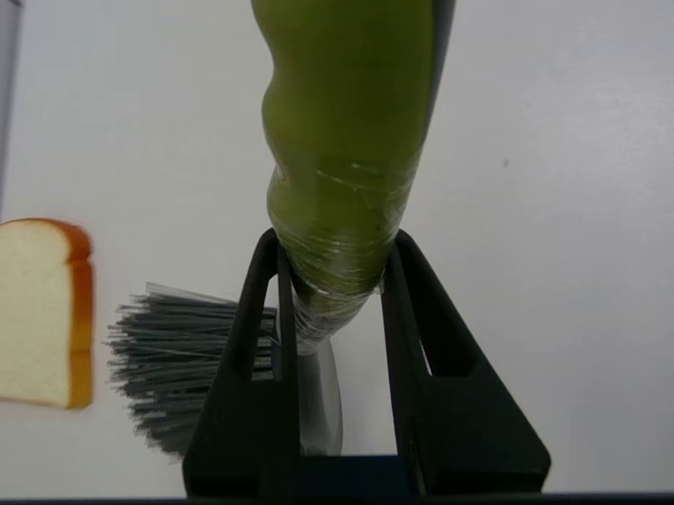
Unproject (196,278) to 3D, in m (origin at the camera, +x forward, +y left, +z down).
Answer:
(0.318, 0.101, 0.019)

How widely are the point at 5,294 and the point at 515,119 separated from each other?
0.389 m

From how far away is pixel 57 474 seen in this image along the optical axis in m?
0.338

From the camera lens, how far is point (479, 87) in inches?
10.81

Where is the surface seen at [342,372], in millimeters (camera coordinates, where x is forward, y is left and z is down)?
(283, -3, 75)

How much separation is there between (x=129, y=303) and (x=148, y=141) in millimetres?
125

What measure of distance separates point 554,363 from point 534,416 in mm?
31

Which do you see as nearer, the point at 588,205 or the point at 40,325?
the point at 588,205

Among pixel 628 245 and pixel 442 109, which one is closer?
pixel 628 245

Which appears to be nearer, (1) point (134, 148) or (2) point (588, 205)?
(2) point (588, 205)

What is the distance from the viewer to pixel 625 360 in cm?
24.2

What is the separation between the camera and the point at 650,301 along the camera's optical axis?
0.791ft

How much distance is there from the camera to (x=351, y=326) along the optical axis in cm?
28.4

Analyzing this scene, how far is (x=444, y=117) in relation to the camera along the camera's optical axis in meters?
0.279

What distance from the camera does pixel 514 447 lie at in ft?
0.210

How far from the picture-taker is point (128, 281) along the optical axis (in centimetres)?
33.5

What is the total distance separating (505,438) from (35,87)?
0.464m

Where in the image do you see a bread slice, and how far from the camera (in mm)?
[27, 312], 332 mm
